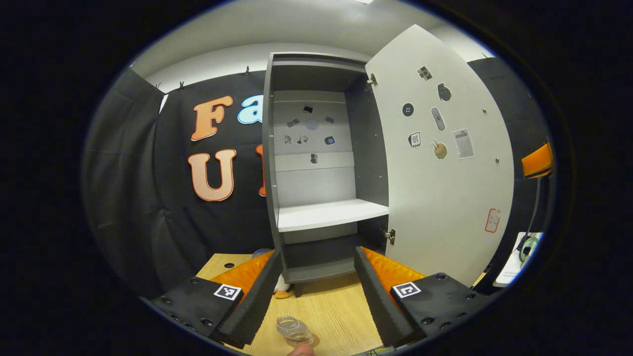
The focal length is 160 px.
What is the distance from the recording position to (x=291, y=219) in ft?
1.485

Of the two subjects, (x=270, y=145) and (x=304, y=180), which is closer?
(x=270, y=145)

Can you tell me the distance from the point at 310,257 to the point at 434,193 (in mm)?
486

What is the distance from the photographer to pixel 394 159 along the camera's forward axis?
43.1cm

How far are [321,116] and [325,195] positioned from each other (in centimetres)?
42.1

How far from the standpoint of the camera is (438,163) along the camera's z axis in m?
0.283

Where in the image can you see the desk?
[336,306]

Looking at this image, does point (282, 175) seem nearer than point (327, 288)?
No

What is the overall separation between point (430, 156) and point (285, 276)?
1.767ft

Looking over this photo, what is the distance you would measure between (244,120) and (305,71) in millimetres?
529

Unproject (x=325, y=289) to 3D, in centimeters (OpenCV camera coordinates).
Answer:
(2.1, 47.0, 47.5)

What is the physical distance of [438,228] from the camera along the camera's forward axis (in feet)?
0.919

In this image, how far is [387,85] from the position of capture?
0.378m

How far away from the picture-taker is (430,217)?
30.4 cm

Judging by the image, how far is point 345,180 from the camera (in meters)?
0.735

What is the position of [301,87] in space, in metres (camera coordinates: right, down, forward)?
(-0.086, -0.501, 0.636)

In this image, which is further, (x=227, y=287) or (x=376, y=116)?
(x=376, y=116)

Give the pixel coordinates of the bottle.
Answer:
[294, 330]

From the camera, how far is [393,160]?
436mm
